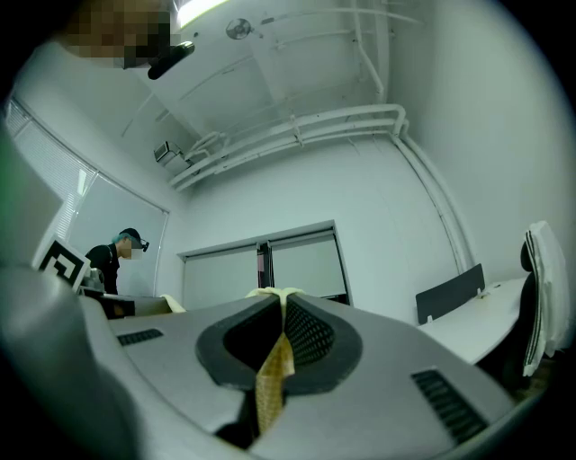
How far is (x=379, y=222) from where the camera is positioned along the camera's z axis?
1045mm

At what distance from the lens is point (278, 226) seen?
132.3 centimetres

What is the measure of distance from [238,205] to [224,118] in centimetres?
147.3

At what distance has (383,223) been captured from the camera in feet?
3.381

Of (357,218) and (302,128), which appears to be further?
(302,128)

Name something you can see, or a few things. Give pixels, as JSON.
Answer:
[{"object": "cloth", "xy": [270, 376]}]

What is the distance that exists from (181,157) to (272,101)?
5.123 ft

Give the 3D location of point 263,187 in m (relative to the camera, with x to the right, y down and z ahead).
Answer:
(-0.289, -0.480, 1.599)

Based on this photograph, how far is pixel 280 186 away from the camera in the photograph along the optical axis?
4.984ft

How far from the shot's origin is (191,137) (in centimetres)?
189.8

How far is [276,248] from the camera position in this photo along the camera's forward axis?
1.444m

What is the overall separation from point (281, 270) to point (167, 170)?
234.6 centimetres

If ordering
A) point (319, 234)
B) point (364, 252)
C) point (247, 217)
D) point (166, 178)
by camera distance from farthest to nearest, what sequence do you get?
point (166, 178) > point (247, 217) > point (319, 234) > point (364, 252)

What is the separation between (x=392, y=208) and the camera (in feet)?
3.432

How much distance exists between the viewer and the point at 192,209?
75.82 inches

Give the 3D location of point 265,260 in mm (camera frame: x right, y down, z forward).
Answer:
(-239, 371, 1438)

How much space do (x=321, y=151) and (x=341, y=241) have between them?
3.835 feet

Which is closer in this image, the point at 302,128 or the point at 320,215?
the point at 320,215
